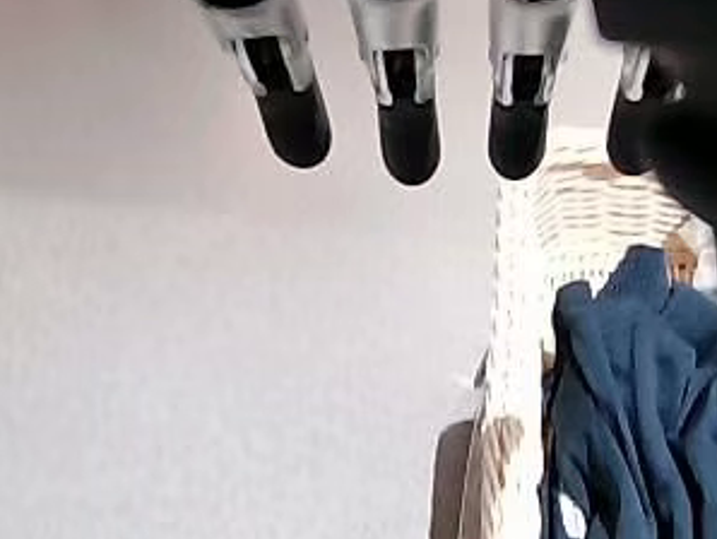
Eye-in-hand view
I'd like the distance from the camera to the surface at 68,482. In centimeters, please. 65.5cm.
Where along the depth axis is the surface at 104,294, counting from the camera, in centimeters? 79.8cm.
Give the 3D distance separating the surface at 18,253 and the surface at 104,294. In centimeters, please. 10.9cm.
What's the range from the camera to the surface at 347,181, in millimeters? 933mm.
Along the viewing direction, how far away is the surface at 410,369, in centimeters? 75.1cm.
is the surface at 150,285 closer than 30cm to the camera No.
